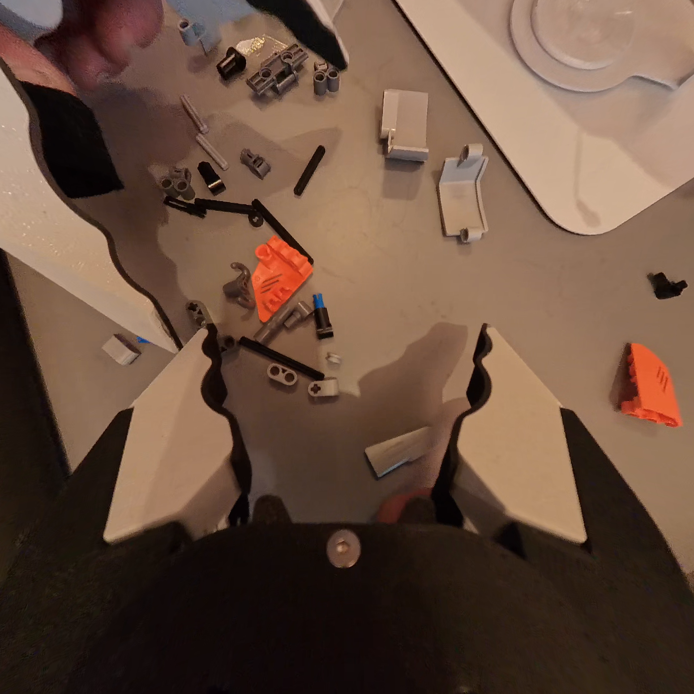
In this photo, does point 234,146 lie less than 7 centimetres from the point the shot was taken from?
No.
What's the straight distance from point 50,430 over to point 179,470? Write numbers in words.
Twelve centimetres.
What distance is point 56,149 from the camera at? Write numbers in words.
Ten centimetres.
